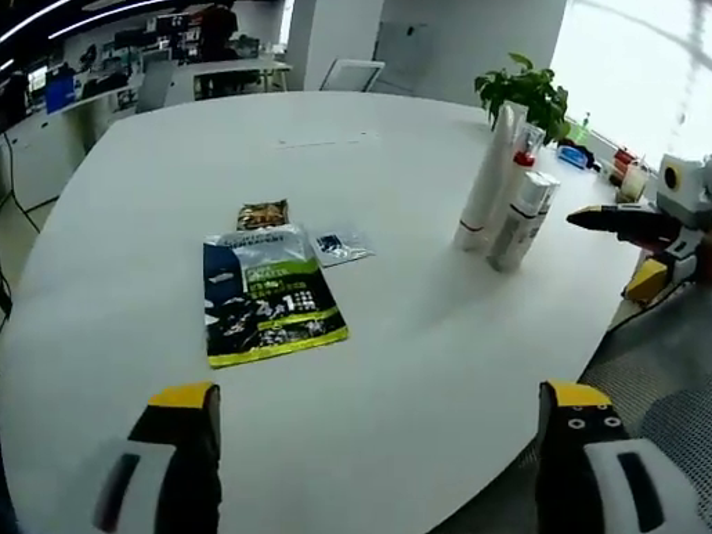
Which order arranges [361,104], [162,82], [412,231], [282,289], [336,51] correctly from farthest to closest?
1. [336,51]
2. [162,82]
3. [361,104]
4. [412,231]
5. [282,289]

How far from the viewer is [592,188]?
2.417ft

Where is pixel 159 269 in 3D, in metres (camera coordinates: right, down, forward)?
(-0.209, 0.004, 0.260)

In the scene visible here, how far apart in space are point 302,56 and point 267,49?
186.3cm

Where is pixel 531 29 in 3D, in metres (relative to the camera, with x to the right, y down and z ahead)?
(1.499, -2.073, 1.557)

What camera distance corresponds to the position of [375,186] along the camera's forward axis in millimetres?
442

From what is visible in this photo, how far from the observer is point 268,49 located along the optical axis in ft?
11.183

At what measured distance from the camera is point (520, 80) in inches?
28.41

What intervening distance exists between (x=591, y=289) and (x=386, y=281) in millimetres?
315

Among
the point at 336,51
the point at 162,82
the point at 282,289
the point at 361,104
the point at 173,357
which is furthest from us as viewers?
the point at 336,51

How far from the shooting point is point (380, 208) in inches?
15.61

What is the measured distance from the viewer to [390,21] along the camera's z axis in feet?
8.803

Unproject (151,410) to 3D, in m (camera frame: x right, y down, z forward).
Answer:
(-0.071, 0.049, 0.073)

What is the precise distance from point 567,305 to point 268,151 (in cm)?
54.4

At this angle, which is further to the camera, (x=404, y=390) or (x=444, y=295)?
(x=444, y=295)

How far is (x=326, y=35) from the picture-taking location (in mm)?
2144

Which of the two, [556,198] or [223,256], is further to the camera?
[556,198]

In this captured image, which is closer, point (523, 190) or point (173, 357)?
point (173, 357)

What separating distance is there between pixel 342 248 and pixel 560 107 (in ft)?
3.185

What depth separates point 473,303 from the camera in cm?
28.5

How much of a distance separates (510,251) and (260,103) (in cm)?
86.9

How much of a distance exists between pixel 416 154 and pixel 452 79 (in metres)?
2.647

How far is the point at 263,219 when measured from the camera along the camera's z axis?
0.341 metres
